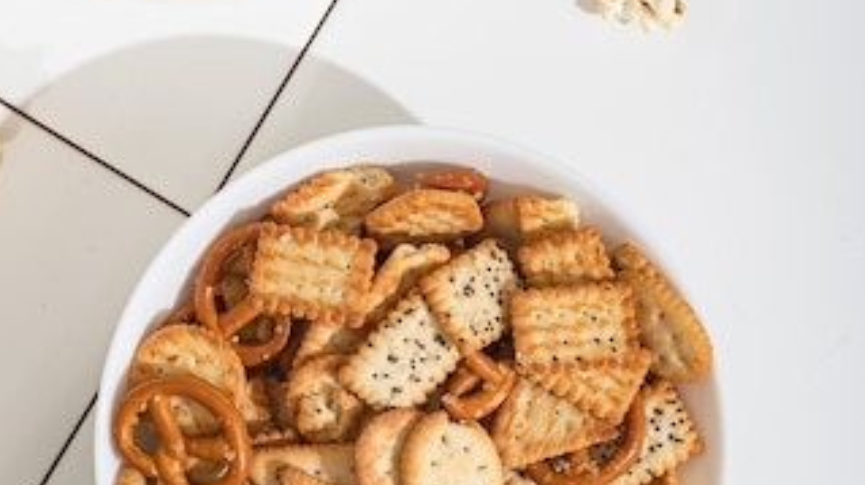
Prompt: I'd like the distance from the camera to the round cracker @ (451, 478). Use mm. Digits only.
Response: 768

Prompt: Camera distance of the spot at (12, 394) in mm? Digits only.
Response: 851

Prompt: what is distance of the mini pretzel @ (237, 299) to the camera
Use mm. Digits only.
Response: 807

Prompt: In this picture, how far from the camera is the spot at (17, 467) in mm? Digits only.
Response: 849

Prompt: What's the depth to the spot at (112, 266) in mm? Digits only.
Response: 850

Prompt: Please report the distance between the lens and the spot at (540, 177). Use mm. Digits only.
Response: 791

